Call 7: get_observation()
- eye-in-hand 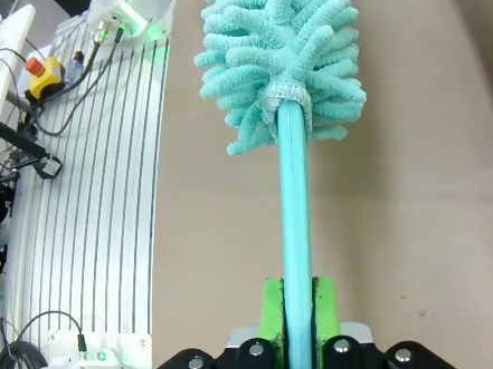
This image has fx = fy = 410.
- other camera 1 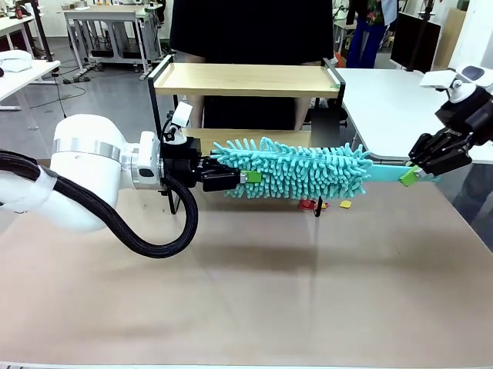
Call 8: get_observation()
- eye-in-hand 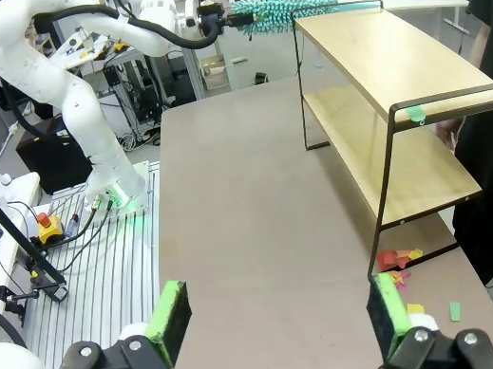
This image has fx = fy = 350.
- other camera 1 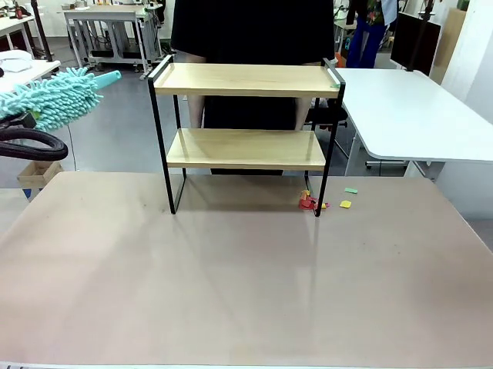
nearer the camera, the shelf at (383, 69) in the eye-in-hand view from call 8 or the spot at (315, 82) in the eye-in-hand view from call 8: The shelf at (383, 69) in the eye-in-hand view from call 8
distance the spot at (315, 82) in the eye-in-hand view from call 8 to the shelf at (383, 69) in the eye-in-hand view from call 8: 26 inches
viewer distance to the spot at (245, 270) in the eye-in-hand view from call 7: 17 inches
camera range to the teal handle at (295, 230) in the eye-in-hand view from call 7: 5 inches
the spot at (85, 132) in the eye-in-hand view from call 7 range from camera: 33 inches
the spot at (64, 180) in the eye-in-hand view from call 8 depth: 93 inches
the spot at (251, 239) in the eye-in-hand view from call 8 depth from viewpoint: 28 inches
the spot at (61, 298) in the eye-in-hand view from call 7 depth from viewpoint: 29 inches
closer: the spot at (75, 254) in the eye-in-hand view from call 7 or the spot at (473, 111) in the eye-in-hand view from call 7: The spot at (473, 111) in the eye-in-hand view from call 7
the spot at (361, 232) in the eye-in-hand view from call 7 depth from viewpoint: 15 inches
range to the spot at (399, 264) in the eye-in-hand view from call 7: 14 inches
